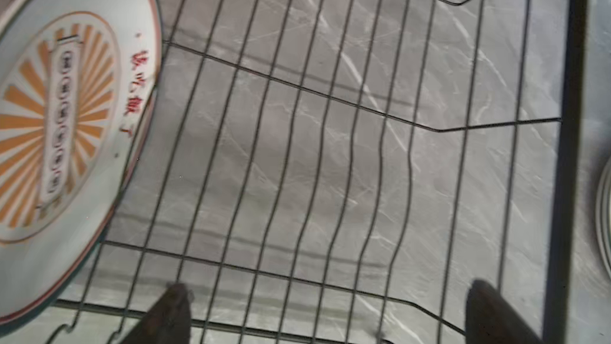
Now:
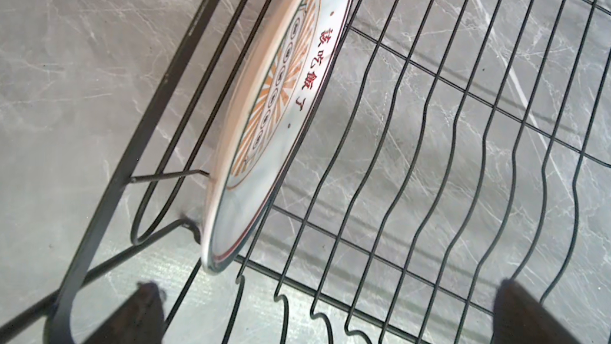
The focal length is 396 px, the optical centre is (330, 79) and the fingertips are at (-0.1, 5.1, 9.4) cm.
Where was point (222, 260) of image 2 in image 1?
[14, 319]
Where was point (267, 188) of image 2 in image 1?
[96, 224]
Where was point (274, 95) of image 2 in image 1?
[62, 133]
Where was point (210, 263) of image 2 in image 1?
out of view
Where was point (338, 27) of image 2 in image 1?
[154, 46]
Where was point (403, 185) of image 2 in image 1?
[244, 188]
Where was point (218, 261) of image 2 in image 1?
[1, 323]
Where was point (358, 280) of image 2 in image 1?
[211, 292]
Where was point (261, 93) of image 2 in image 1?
[17, 139]
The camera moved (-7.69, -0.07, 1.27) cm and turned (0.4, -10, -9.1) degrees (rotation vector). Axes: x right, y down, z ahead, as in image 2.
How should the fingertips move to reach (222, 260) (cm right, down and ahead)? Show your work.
In image 1: (14, 319)
Lens distortion: small
With the camera's turn undone = (14, 319) rotated by (-0.4, 10, 9.1) degrees = (84, 253)
Parallax in x = 84 − 222 = -138 px
Pixels from centre = 84 − 330 = -246 px
Depth = (focal length × move right − pixels from centre × move ahead) ÷ parallax = (396 × (-7.69) − (-246) × 1.27) ÷ (-138) = (-3045.24 − (-312.42)) ÷ (-138) = -2732.82 ÷ (-138) = 19.8 cm
Right of the camera ≈ -5.4 cm
Down from the camera ≈ 8.5 cm
From the fingertips = (right, down, depth) − fingertips = (-5.4, 8.5, 19.8) − (-0.1, 5.1, 9.4) = (-5.3, 3.4, 10.4) cm
Between the fingers? no
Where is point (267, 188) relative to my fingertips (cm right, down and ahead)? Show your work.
In image 1: (96, 224)
Lens distortion: small
With the camera's turn undone = (96, 224) rotated by (-0.4, 10, 9.1) degrees = (163, 184)
Parallax in x = 163 − 267 = -104 px
Pixels from centre = 163 − 330 = -167 px
Depth = (focal length × move right − pixels from centre × move ahead) ÷ parallax = (396 × (-7.69) − (-167) × 1.27) ÷ (-104) = (-3045.24 − (-212.09)) ÷ (-104) = -2833.15 ÷ (-104) = 27.2 cm
Right of the camera ≈ -4.3 cm
Down from the camera ≈ 7.0 cm
From the fingertips = (right, down, depth) − fingertips = (-4.3, 7.0, 27.2) − (-0.1, 5.1, 9.4) = (-4.2, 1.9, 17.8) cm
Between the fingers? no
